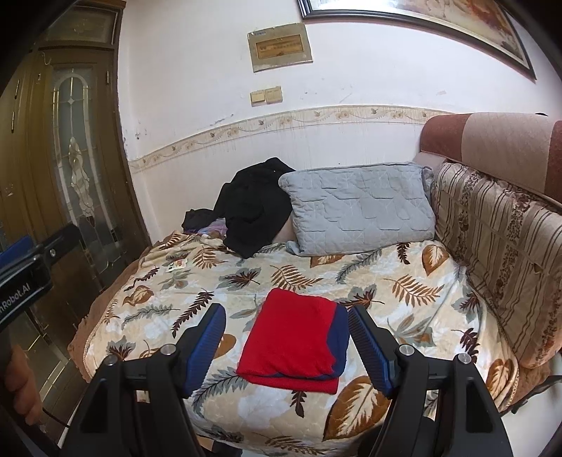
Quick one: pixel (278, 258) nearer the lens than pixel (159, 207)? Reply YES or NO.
YES

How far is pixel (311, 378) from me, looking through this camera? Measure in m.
0.334 meters

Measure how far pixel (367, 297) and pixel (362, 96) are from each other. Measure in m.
0.982 meters

